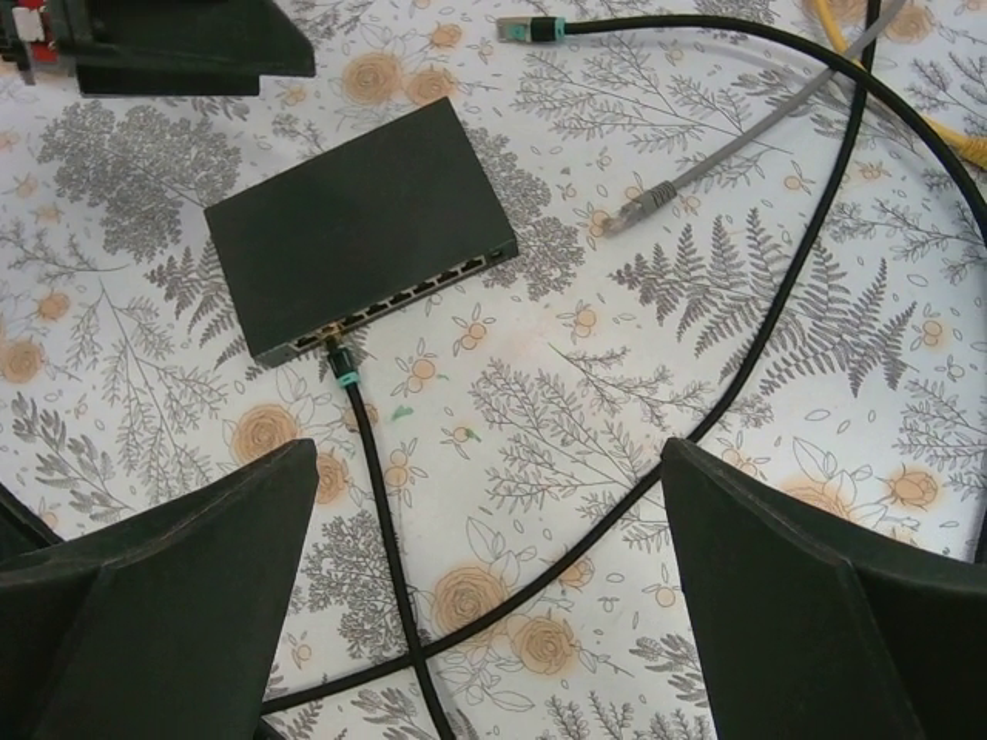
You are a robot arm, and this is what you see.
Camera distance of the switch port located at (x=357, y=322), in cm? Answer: I'd estimate 34.2 cm.
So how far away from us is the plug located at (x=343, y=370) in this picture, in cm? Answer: I'd say 32.8 cm.
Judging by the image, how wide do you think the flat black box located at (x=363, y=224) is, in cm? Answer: It's about 10.1 cm across.
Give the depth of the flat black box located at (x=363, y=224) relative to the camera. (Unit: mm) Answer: The depth is 337 mm.
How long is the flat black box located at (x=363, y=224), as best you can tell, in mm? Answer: Maybe 157 mm.
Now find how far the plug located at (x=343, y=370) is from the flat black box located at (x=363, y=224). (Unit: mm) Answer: ~82 mm
